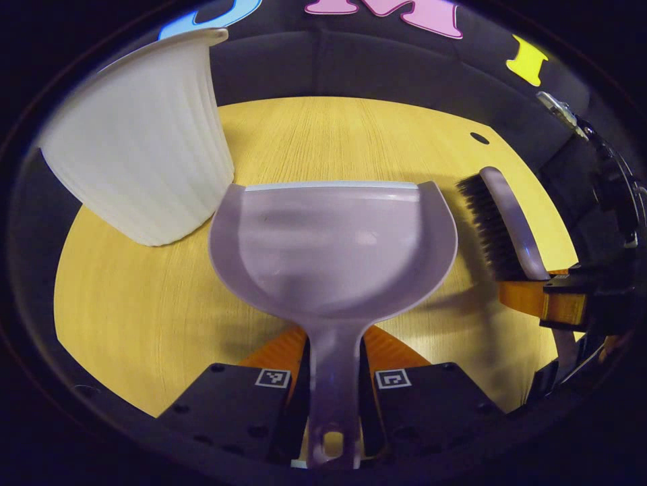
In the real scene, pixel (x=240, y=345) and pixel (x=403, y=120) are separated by 39.2 cm, point to point.
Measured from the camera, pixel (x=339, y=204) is 17.7 cm away.
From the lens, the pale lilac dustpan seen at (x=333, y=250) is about 16.5 cm away.
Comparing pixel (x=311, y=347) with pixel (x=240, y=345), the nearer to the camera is pixel (x=311, y=347).
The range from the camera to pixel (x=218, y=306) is 15.4 cm.
